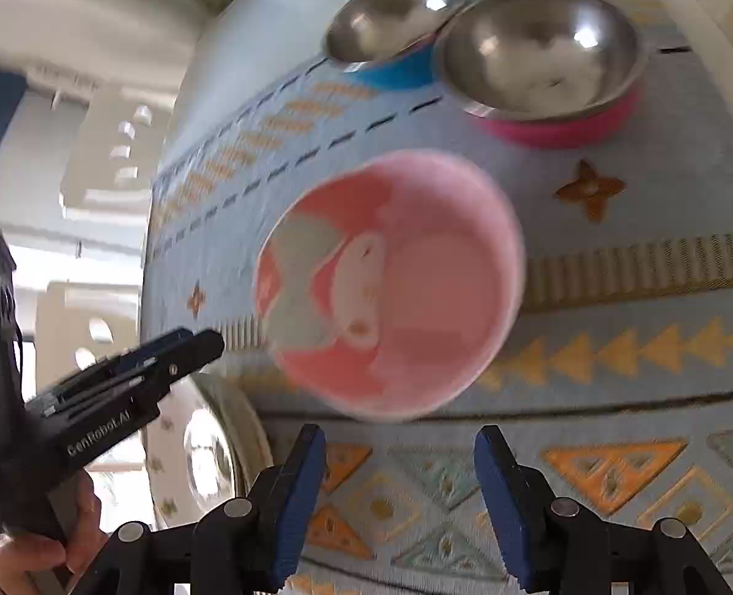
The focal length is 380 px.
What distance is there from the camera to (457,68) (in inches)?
7.49

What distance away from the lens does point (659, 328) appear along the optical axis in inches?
6.08

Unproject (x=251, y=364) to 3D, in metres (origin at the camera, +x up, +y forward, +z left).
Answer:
(-0.059, 0.332, 0.106)

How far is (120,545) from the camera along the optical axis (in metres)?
0.056

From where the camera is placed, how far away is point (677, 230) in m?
0.154

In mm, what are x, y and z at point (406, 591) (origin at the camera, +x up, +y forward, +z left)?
(-208, 208, -25)

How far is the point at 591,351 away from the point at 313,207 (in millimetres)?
179

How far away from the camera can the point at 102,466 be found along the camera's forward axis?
525mm

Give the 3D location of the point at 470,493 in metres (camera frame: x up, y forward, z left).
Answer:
(-0.118, 0.200, -0.062)

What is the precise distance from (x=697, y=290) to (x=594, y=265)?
6.3cm

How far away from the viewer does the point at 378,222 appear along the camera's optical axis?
24.1 cm

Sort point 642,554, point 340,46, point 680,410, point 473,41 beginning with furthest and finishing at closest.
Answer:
1. point 340,46
2. point 473,41
3. point 680,410
4. point 642,554

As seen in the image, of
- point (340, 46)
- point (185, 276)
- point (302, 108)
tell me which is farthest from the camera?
point (185, 276)

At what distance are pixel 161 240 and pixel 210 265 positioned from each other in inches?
6.97

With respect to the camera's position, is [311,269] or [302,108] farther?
[302,108]

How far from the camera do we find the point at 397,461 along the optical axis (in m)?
0.232

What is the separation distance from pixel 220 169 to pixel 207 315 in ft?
0.604

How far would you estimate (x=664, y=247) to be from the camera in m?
0.158

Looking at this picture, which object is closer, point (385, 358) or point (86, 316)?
point (385, 358)

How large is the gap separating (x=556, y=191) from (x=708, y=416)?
157 millimetres

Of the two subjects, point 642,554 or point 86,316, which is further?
point 86,316

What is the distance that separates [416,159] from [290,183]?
0.179 metres

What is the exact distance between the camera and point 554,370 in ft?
0.610
